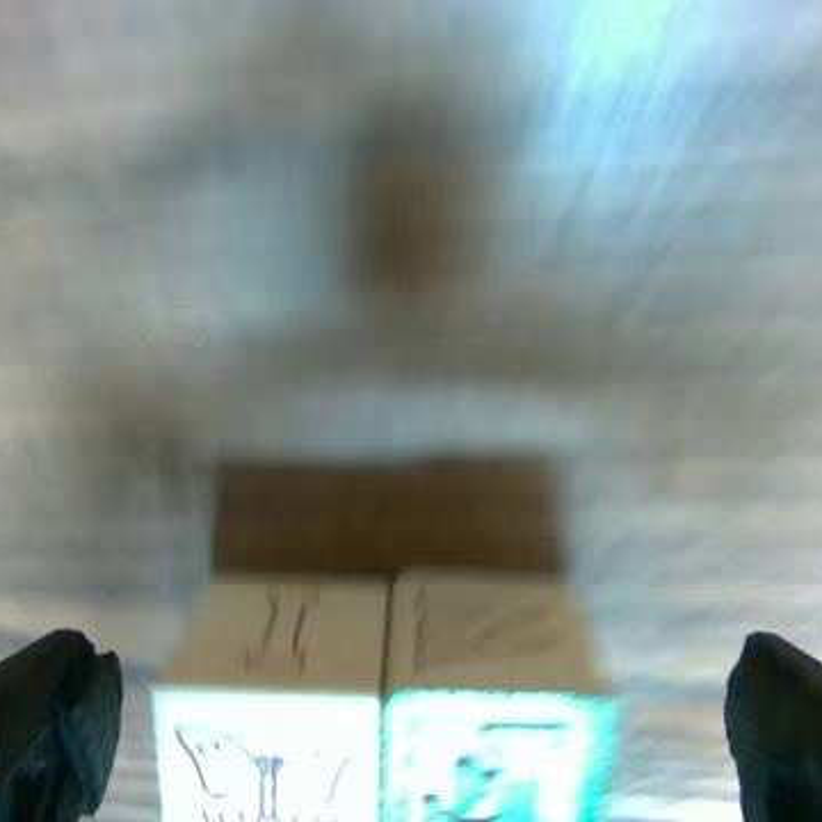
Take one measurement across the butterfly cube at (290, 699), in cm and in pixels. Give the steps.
True size ≈ 3.1 cm
Endpoints: (154, 699), (380, 699)
Apparent size = 380 - 154 = 226 px
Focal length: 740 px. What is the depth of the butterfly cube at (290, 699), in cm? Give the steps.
Depth = focal length · true size / apparent size = 740 · 3.1 / 226 = 10.2 cm
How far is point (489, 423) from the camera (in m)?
0.119
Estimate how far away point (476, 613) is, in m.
0.117
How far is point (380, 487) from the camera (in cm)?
12.3
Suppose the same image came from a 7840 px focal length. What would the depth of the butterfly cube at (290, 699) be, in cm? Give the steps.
Depth = focal length · true size / apparent size = 7840 · 3.1 / 226 = 107.5 cm
